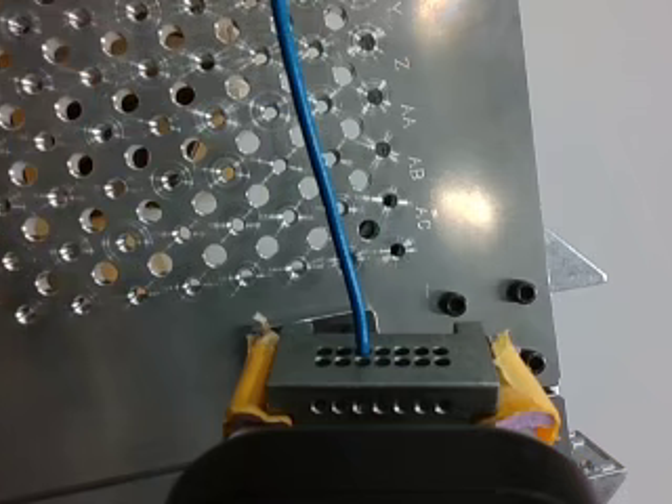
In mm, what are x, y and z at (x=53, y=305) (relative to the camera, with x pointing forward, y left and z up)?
(240, 104, -20)

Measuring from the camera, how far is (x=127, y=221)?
24.0 centimetres

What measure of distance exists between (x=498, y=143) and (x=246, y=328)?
0.124 metres

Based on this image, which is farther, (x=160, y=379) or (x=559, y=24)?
(x=559, y=24)

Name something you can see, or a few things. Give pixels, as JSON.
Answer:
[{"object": "blue cable", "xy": [318, 158]}, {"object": "dark connector", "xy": [383, 372]}]

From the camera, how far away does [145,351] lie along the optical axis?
0.803ft

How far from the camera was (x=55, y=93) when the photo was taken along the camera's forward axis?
0.765ft

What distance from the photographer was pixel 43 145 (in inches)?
9.28

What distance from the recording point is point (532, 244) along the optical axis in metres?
0.257

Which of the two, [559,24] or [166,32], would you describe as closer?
[166,32]

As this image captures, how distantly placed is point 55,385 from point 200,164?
9.9 centimetres

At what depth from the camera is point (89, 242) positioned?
239mm

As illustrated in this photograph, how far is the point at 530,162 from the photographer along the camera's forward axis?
253 mm

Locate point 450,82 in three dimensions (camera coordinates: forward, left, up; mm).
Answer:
(247, -45, 66)

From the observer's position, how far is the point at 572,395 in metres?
0.308

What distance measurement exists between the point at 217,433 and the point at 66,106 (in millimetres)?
134

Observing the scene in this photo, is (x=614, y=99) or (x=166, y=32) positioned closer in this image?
(x=166, y=32)

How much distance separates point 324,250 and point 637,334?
16.8 cm
